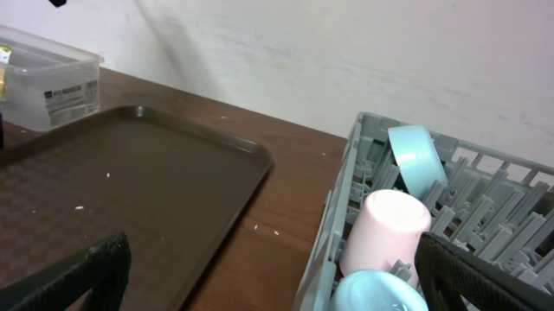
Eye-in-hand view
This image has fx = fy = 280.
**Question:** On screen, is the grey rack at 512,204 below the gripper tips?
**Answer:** No.

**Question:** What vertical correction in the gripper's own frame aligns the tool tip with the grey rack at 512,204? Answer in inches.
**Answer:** Down 5.4 inches.

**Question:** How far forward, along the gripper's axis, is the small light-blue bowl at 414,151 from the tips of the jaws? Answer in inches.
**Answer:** 10.5 inches.

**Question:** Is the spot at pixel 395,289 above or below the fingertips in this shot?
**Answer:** Below.

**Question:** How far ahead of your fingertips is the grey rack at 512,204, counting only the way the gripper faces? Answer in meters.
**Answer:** 0.229 meters.

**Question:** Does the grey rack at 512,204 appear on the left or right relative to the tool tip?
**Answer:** Right.

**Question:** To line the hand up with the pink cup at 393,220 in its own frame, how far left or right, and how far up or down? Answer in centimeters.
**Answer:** Right 9.9 centimeters, then down 7.7 centimeters.

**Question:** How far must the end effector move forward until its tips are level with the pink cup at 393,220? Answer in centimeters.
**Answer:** 11.9 centimeters.

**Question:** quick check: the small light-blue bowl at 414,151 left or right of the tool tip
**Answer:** Right.

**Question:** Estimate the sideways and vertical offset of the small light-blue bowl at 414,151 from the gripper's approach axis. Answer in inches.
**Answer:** Right 7.2 inches, then down 3.1 inches.

